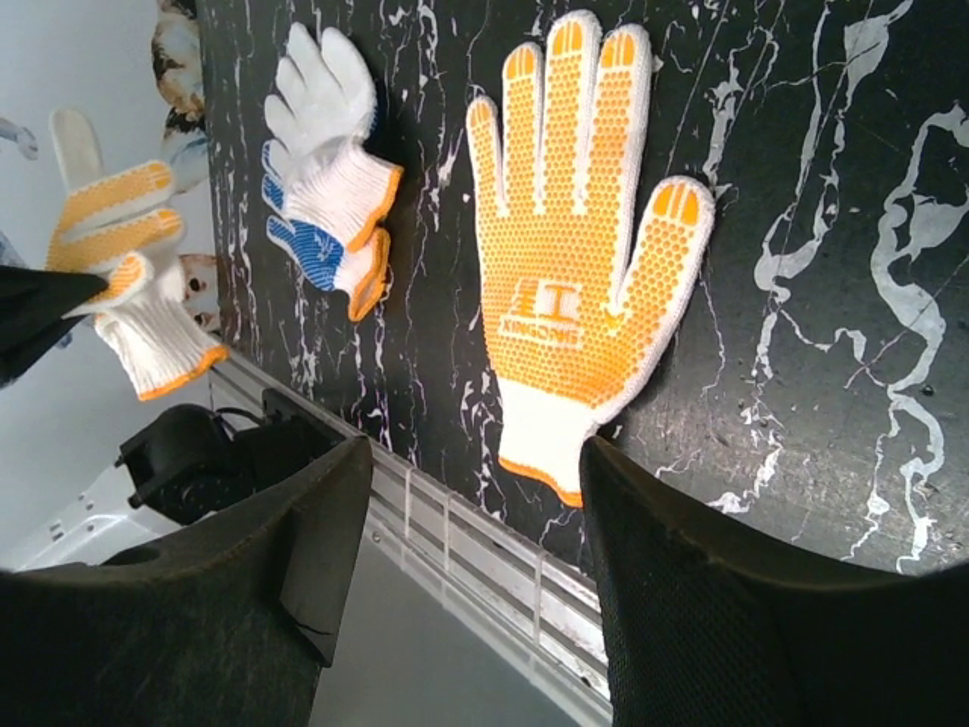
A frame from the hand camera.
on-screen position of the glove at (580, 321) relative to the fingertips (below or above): above
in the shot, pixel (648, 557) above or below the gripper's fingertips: below
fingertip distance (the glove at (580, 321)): 16 centimetres
